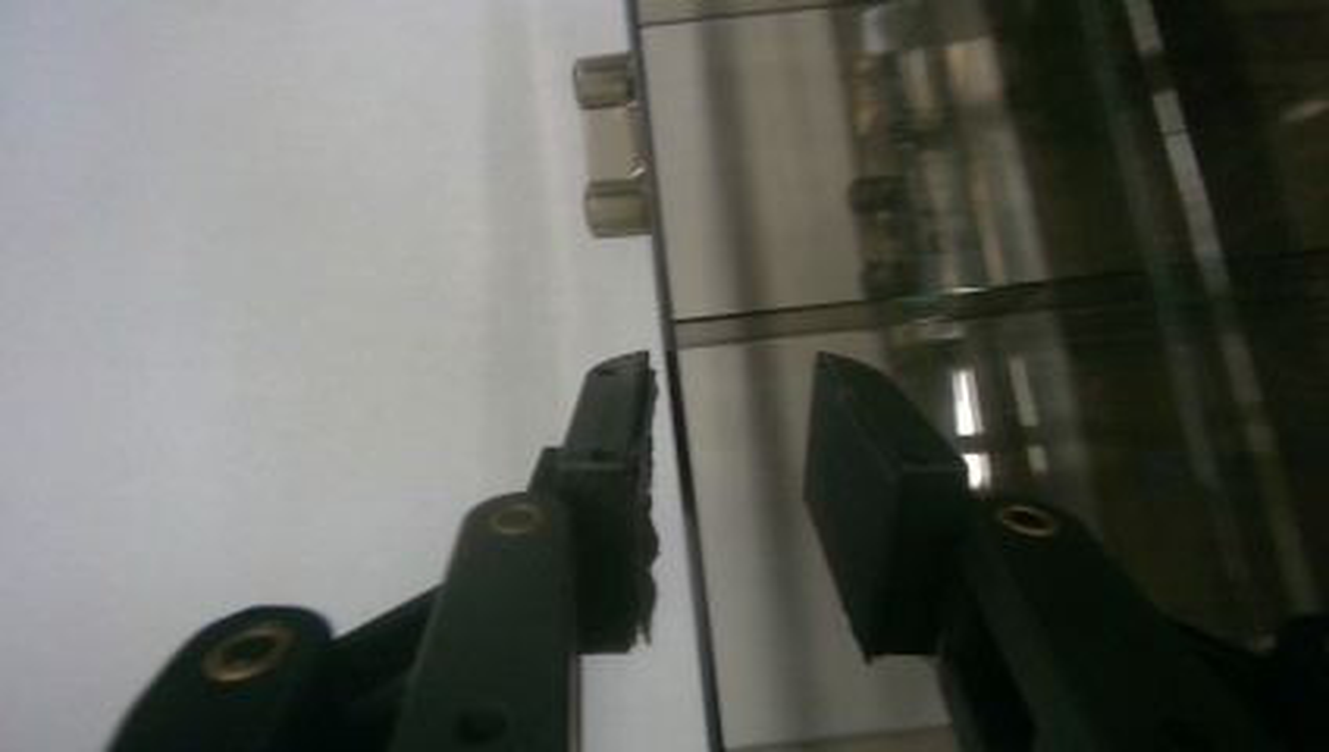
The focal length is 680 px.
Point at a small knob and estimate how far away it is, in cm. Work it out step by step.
Location: (615, 195)
Edge pixels: (588, 212), (648, 204)
Span in the image = sqrt((648 - 588)^2 + (212 - 204)^2) = 61 px
Physical span ≈ 1.0 cm
Depth = focal length * physical span / span in the image = 680 * 1.0 / 61 = 11.1 cm
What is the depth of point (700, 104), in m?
0.213
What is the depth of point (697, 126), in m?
0.212
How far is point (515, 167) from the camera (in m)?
0.208
